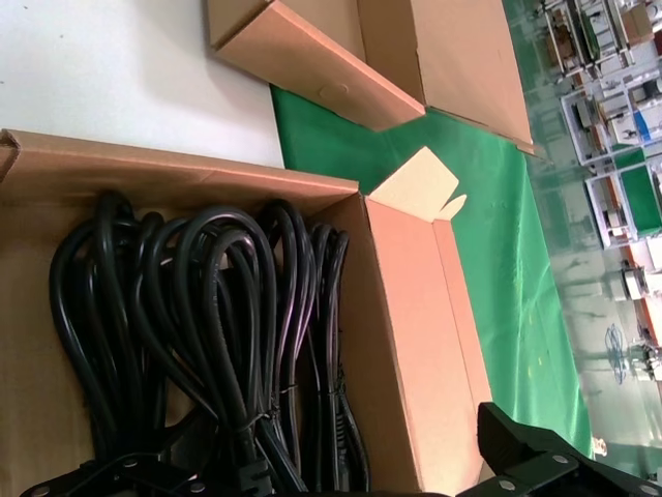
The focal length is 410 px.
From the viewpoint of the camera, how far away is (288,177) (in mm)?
200

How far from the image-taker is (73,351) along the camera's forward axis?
0.150m

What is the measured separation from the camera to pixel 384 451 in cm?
25.0

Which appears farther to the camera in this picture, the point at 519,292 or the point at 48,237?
the point at 519,292

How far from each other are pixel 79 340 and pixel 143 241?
0.144 ft

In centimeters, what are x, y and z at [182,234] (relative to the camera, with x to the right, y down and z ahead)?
(-6.0, -0.6, 16.0)

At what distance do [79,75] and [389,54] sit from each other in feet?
0.878

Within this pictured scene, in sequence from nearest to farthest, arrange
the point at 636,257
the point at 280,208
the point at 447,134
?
the point at 280,208, the point at 447,134, the point at 636,257

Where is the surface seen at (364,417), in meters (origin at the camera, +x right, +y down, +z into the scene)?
(0.020, 0.106, 0.255)

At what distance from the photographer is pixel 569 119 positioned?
4.289 m

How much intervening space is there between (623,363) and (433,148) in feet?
15.114

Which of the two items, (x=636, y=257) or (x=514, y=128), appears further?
(x=636, y=257)

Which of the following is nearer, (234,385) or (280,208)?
(234,385)

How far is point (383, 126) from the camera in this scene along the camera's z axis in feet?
1.175

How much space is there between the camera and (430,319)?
1.093 feet

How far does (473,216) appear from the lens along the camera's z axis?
0.512 metres

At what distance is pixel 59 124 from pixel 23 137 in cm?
6.4

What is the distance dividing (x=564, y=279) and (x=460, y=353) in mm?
3195

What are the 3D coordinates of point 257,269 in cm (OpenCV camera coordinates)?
(-3.3, 0.9, 17.9)

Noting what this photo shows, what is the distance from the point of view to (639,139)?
4216 millimetres

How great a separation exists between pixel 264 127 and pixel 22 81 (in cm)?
13.3

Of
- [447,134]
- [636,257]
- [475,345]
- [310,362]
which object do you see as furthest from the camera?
[636,257]

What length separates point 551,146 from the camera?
11.989 ft
